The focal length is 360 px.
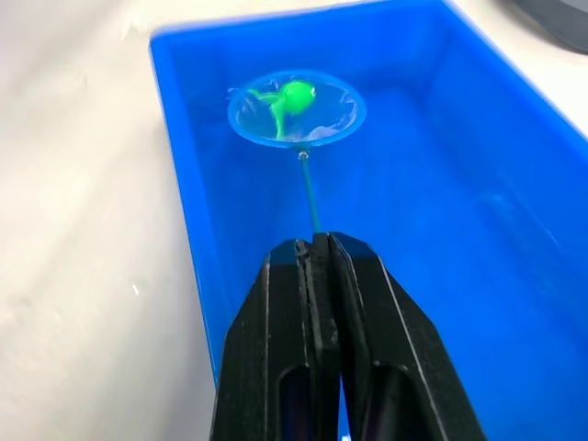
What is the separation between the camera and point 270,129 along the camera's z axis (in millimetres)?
187

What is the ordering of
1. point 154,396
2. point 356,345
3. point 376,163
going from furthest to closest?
1. point 376,163
2. point 154,396
3. point 356,345

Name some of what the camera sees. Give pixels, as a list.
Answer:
- net [296, 109]

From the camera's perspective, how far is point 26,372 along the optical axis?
16.7 centimetres

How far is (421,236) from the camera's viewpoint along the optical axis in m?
0.201

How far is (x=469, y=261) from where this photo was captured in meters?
0.194

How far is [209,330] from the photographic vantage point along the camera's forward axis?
0.388 ft

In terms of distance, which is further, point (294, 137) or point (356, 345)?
point (294, 137)

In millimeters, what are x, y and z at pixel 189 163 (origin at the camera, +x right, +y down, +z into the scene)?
(-50, -26, 173)

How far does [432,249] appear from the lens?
197mm

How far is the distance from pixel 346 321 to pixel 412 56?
0.232 meters

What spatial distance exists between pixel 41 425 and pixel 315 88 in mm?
211

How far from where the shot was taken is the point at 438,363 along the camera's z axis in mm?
57

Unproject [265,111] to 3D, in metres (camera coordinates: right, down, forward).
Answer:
(-0.015, -0.057, 0.195)

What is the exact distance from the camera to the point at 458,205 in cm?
21.3

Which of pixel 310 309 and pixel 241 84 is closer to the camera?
pixel 310 309

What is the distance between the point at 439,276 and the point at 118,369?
16.6 centimetres
